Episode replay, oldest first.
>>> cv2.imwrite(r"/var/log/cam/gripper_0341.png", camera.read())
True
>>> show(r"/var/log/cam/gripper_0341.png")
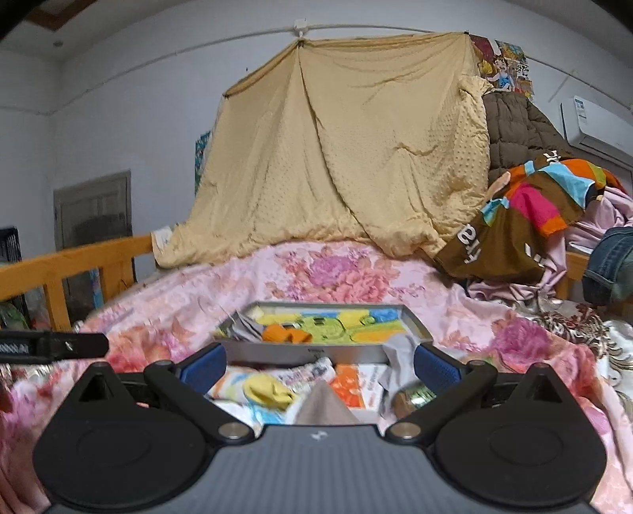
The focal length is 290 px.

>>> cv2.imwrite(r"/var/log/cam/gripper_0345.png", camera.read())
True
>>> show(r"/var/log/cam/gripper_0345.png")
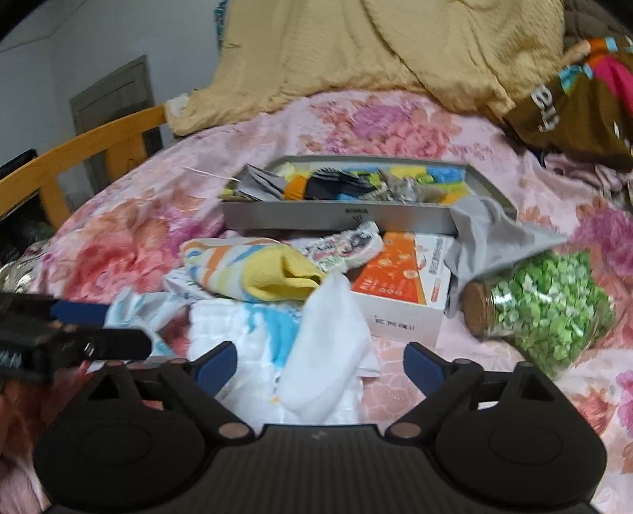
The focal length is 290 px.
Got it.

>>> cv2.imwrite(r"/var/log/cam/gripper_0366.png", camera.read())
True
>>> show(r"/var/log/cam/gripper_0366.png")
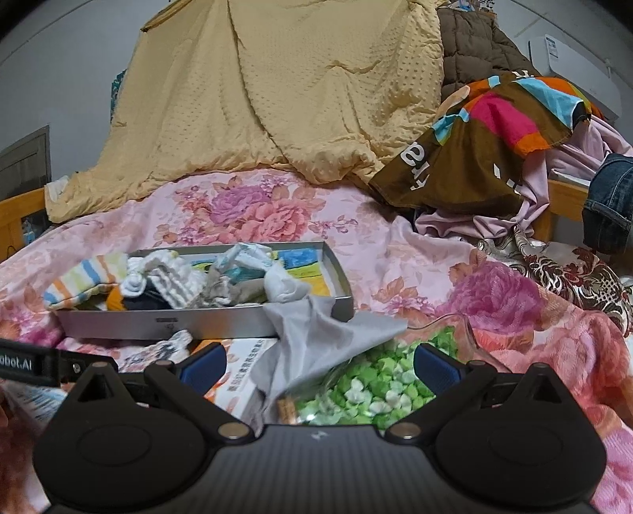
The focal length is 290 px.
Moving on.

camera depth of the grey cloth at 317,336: 22.5 centimetres
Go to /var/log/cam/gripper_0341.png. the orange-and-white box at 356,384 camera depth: 37.3 centimetres
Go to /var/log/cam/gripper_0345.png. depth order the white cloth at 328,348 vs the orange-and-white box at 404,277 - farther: The orange-and-white box
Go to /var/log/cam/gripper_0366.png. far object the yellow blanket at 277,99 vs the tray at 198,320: The yellow blanket
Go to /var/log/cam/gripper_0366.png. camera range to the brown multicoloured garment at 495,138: 40.8 centimetres
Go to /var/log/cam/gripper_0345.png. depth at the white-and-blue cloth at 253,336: 19.1 centimetres
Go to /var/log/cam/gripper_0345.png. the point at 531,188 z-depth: 39.5 centimetres
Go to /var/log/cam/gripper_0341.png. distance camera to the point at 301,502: 3.9 centimetres
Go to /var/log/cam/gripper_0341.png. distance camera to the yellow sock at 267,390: 28.9 centimetres
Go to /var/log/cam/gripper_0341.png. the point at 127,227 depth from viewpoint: 147.4 centimetres
